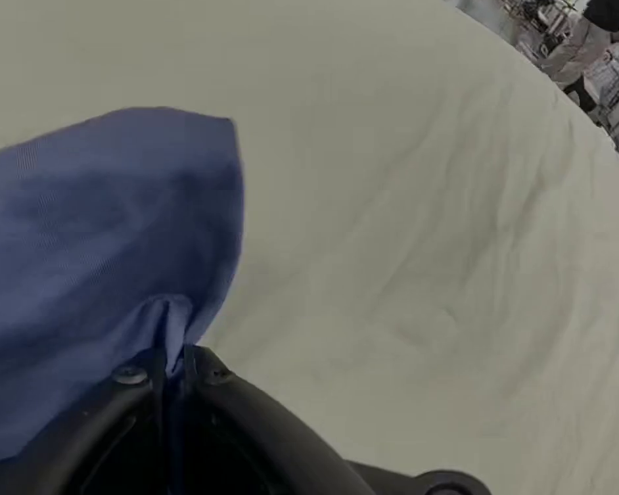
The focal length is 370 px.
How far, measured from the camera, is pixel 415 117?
252 mm

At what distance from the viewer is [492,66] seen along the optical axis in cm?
42.0

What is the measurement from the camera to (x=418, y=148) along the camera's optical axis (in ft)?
0.771

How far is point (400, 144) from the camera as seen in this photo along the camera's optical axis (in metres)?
0.227

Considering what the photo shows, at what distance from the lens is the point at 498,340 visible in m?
0.203

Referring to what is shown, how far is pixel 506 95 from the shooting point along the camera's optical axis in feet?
1.245

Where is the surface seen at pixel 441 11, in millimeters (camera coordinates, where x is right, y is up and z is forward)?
(216, 317, 456)

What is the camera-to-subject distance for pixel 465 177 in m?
0.247

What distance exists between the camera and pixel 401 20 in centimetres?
35.0

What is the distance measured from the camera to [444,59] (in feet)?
1.124
